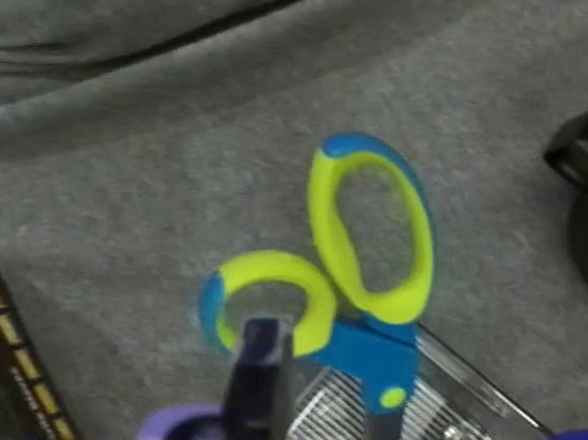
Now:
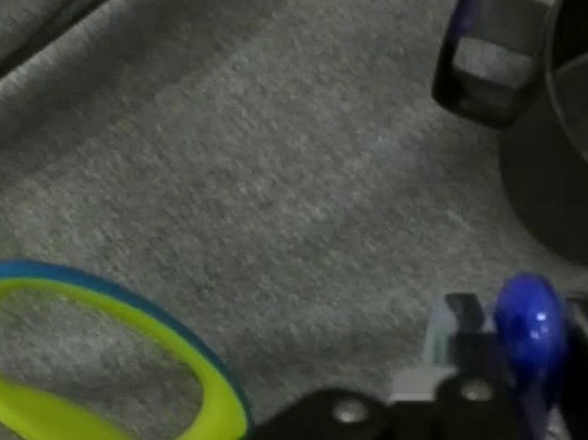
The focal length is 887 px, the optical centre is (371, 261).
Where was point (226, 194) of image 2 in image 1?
[356, 171]
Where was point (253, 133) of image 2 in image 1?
[388, 129]
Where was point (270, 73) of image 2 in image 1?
[413, 84]
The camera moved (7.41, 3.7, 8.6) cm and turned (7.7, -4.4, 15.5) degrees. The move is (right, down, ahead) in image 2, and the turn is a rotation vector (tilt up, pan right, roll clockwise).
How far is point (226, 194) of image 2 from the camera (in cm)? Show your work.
In image 1: (356, 171)
Lens distortion: small
Without the rotation = (356, 171) rotated by (-7.7, 4.4, -15.5) degrees = (416, 287)
Disparity in x = 416 − 226 = 190 px
Pixels from centre = 416 − 371 = 45 px
Depth = (focal length × move right − pixels from centre × move ahead) / disparity = (887 × 7.41 − 45 × 8.6) / 190 = (6572.67 − 387) / 190 = 6185.67 / 190 = 32.6 cm
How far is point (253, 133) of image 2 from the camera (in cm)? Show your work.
In image 1: (388, 129)
Lens distortion: small
Without the rotation = (388, 129) rotated by (-7.7, 4.4, -15.5) degrees = (435, 239)
Disparity in x = 435 − 253 = 182 px
Pixels from centre = 435 − 371 = 64 px
Depth = (focal length × move right − pixels from centre × move ahead) / disparity = (887 × 7.41 − 64 × 8.6) / 182 = (6572.67 − 550.4) / 182 = 6022.27 / 182 = 33.1 cm
